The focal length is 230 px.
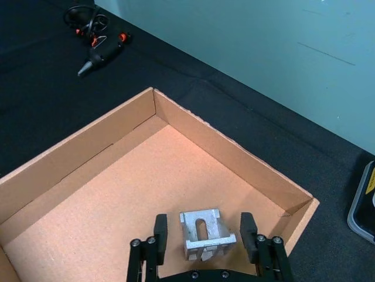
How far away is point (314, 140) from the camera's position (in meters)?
0.274

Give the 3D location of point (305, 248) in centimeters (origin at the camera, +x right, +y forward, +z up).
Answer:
(10.4, 20.0, -9.3)

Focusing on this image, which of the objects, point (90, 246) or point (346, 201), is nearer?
point (90, 246)

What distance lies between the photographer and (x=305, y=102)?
1.918ft

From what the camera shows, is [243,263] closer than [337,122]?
Yes

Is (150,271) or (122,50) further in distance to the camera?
(122,50)

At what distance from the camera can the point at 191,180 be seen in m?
0.235

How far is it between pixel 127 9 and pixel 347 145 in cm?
91.9

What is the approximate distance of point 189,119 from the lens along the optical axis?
245mm

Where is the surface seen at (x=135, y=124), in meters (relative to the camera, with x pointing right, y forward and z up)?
(-0.061, 0.270, 0.020)

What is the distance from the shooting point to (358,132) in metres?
0.531

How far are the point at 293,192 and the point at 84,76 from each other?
0.312m

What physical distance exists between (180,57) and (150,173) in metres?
0.214

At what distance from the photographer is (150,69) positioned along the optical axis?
0.351m

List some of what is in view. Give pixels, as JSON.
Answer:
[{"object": "silver metal angle iron", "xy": [205, 236]}]

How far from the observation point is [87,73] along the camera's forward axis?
0.341 metres

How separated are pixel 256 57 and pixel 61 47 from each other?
0.459 metres

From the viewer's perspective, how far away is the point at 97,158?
24.7 cm
